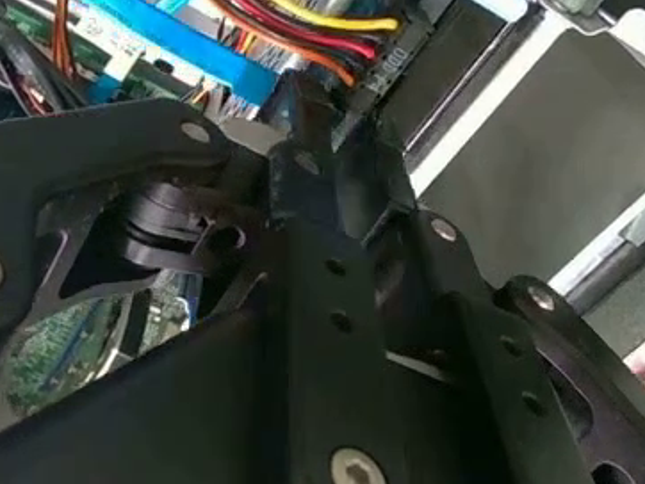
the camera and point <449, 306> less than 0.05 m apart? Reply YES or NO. NO
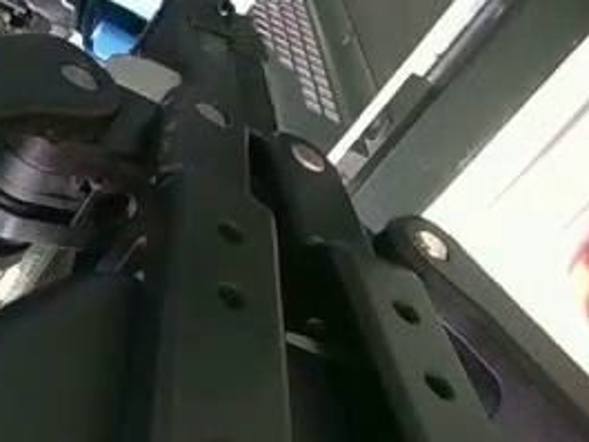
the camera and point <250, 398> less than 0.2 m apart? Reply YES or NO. YES
